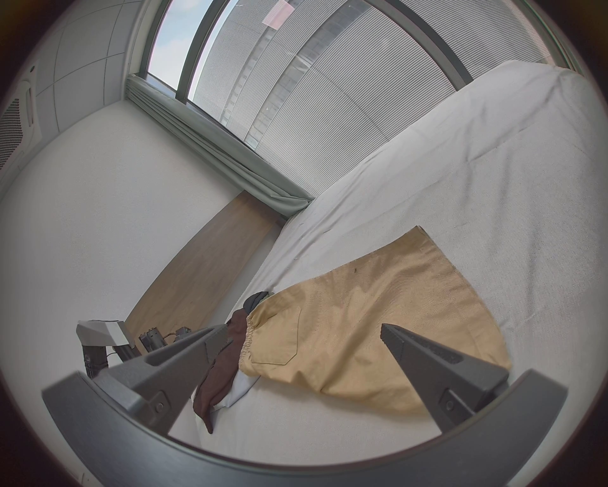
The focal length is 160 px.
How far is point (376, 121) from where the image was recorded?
2.575 ft

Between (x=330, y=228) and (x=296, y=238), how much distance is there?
28.2 cm

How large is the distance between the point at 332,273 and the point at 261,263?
36.36 inches

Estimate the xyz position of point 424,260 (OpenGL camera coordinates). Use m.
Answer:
(0.176, -0.023, -0.204)

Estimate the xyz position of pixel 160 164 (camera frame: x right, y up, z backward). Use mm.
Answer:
(-1137, 634, -960)

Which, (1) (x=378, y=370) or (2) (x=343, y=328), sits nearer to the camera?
(1) (x=378, y=370)

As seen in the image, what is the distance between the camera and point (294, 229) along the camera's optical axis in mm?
1000

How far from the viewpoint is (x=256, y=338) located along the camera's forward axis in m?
0.342

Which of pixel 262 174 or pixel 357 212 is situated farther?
pixel 262 174

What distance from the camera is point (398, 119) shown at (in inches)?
28.59

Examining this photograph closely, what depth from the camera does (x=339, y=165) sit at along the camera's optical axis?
41.79 inches

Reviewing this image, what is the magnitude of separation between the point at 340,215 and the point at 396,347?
0.554 metres

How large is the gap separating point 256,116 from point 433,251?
1355 millimetres

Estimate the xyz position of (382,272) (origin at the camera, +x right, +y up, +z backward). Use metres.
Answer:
(0.131, -0.047, -0.253)

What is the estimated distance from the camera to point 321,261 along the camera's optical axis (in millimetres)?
471

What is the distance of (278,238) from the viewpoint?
4.023ft

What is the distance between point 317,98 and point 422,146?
76.5 centimetres

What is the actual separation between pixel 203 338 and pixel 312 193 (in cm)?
131.6

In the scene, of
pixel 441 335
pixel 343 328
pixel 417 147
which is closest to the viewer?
pixel 441 335

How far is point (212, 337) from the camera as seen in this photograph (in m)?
0.073

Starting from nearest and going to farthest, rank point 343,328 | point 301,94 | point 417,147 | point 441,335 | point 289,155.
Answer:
point 441,335
point 343,328
point 417,147
point 301,94
point 289,155

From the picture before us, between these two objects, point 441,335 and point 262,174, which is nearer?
point 441,335

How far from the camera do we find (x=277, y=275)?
663mm
